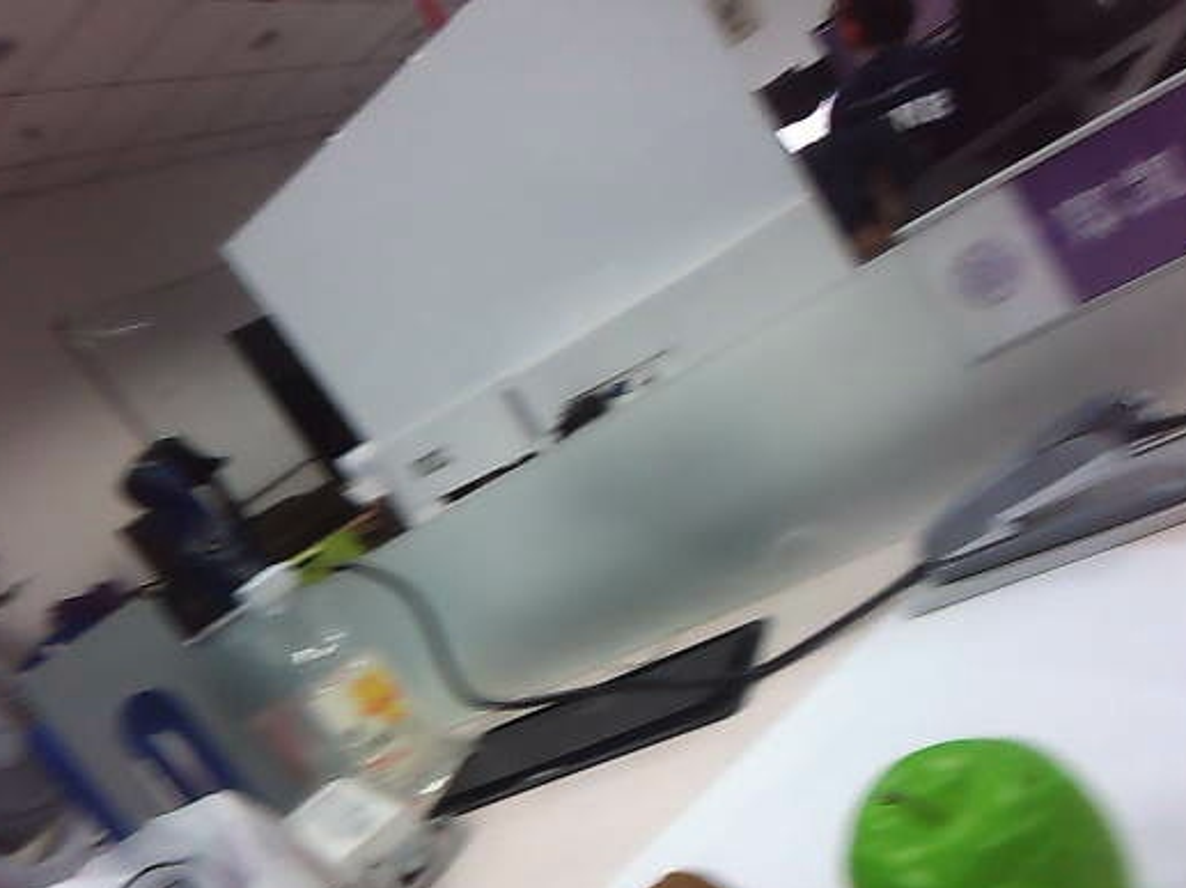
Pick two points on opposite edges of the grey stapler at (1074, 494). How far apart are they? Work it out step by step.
Actual span ≈ 6.7 cm
Endpoints: (1049, 425), (1095, 550)
Span in the image = √((1095 - 1049)² + (550 - 425)²) = 133 px
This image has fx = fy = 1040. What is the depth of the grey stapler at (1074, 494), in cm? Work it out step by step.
Distance = focal length · actual span / span in the image = 1040 · 6.7 / 133 = 52.4 cm
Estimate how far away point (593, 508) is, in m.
0.75
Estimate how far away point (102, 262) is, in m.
4.82
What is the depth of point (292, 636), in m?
0.77
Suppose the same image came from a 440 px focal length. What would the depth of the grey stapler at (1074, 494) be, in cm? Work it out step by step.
Distance = focal length · actual span / span in the image = 440 · 6.7 / 133 = 22.2 cm
